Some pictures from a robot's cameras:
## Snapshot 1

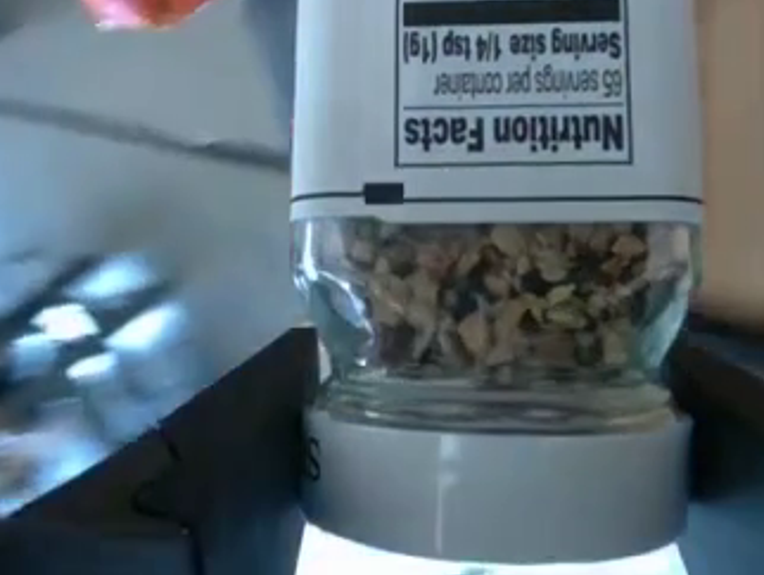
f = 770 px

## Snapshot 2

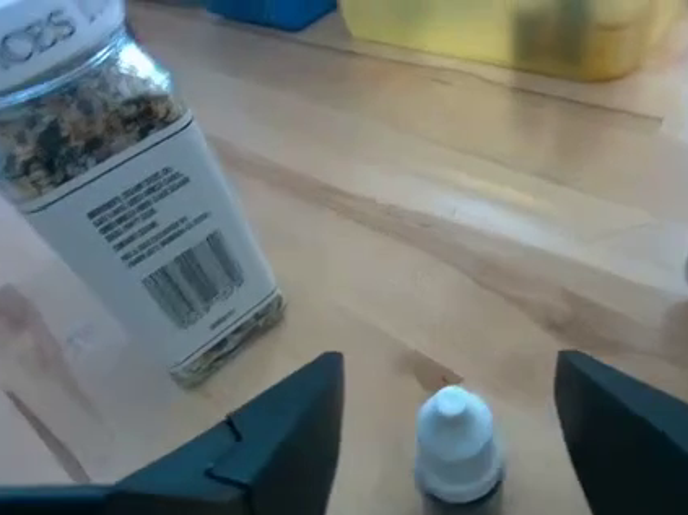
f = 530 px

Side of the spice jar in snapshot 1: right.
